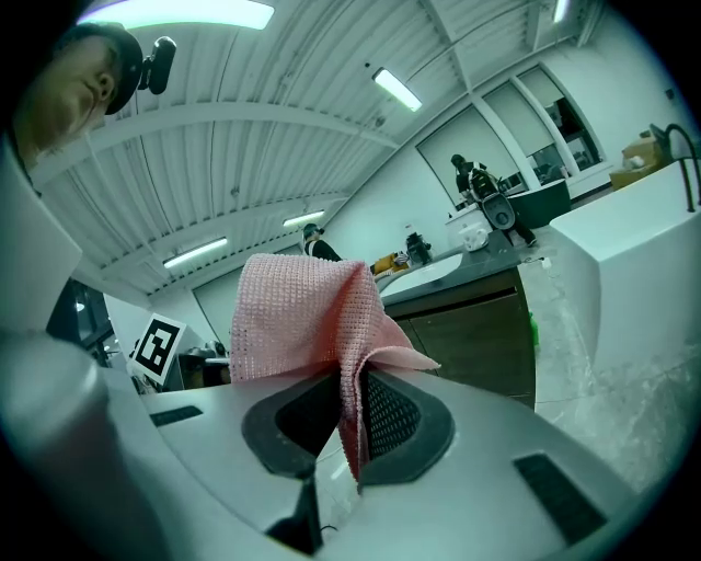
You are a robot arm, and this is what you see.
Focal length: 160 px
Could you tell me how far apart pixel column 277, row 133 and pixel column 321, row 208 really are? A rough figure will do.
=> 309 centimetres.
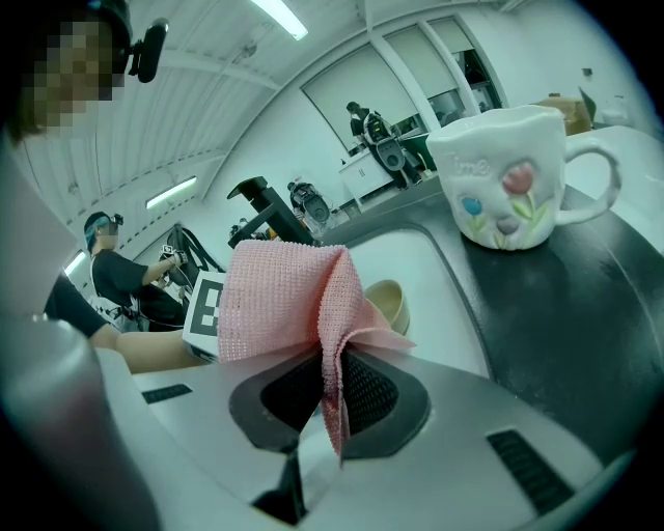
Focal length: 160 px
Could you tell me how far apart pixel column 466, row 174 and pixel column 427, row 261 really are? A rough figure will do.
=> 9 centimetres.
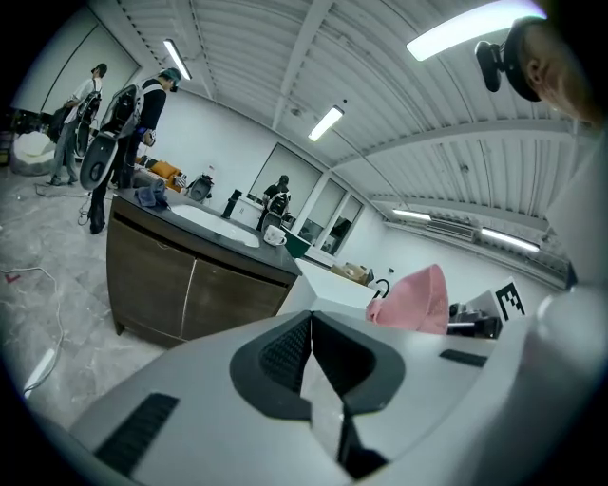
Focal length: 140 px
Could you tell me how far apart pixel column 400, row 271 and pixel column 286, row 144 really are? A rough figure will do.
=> 518 centimetres.
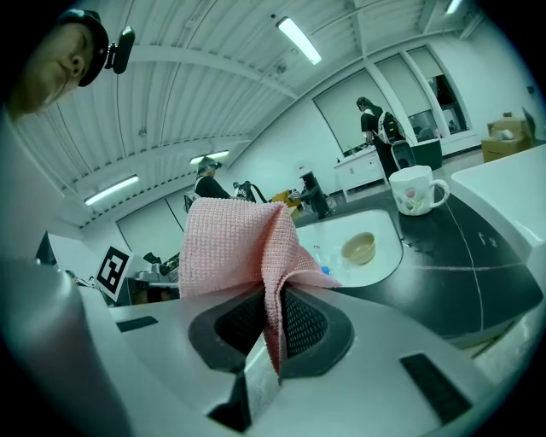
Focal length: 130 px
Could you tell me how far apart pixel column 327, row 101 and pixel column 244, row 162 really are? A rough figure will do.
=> 327 centimetres.
